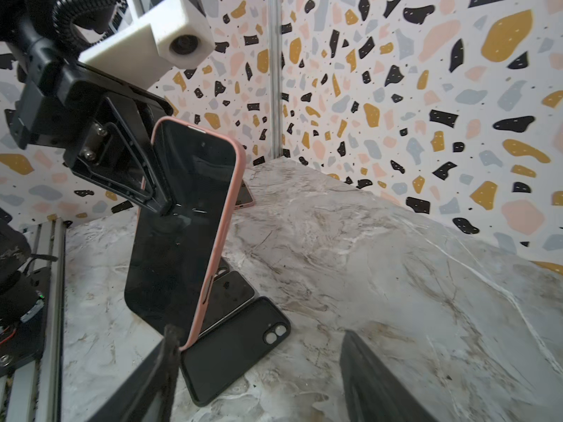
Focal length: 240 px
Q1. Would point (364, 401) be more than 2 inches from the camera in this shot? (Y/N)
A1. Y

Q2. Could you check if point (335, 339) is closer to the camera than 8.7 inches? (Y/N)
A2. N

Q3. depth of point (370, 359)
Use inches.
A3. approx. 3.1 inches

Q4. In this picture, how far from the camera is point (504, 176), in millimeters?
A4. approx. 486 millimeters

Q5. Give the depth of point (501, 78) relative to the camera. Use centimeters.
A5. approx. 44.6 centimeters

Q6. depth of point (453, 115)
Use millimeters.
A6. approx. 513 millimeters

